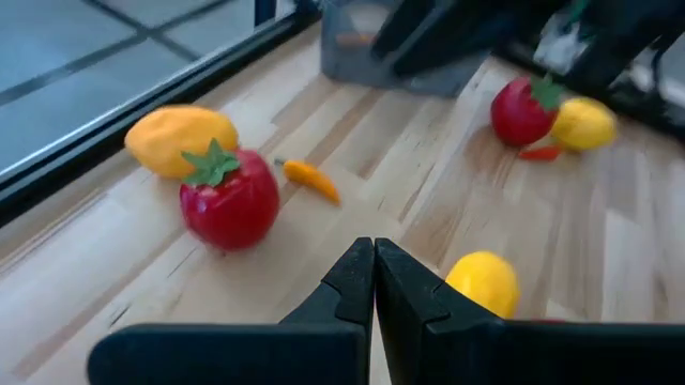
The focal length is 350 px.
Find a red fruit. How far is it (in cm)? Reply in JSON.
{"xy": [229, 203], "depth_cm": 21.0}
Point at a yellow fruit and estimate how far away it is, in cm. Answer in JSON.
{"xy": [177, 129], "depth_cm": 24.3}
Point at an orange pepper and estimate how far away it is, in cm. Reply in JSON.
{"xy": [303, 174], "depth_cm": 29.5}
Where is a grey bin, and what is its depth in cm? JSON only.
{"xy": [367, 67], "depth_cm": 38.6}
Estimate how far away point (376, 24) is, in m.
0.51
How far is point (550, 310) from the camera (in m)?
0.27
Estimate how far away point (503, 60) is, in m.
0.50
